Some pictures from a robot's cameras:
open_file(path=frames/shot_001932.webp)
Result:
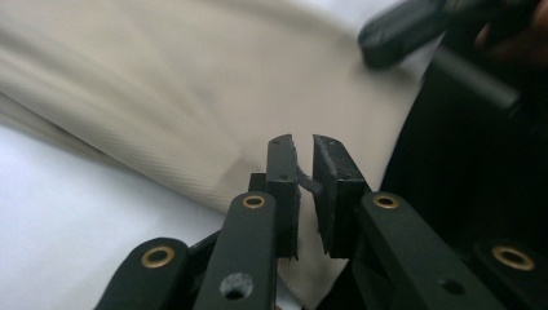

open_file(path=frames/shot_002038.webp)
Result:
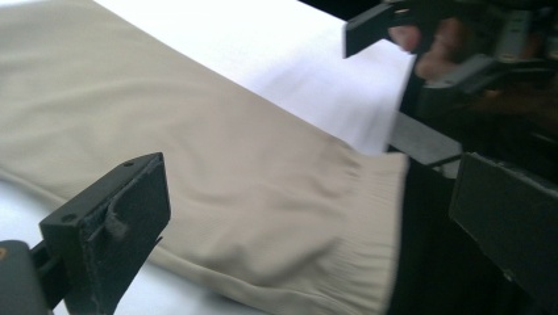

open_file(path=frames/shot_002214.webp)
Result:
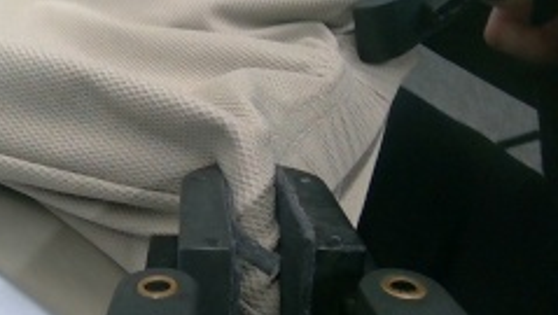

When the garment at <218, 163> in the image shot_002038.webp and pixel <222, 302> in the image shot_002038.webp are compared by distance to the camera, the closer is pixel <222, 302> in the image shot_002038.webp.
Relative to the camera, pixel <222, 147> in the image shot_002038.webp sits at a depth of 217 mm.
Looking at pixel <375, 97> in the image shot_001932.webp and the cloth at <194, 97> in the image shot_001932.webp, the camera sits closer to the cloth at <194, 97> in the image shot_001932.webp.
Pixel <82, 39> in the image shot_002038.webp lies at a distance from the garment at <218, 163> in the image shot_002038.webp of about 181 mm.
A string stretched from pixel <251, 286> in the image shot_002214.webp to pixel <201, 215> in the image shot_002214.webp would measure 18 mm.
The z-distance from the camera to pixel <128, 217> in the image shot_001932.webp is 105 mm.
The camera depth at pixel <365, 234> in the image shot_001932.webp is 72 mm.
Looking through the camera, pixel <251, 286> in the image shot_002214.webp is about 96 mm away.
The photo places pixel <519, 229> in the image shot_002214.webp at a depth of 303 mm.
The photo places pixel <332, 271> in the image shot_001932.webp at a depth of 98 mm.
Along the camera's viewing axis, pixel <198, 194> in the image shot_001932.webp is 113 mm out.
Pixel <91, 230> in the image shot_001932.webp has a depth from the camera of 100 mm.
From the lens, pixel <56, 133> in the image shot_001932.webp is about 115 mm away.
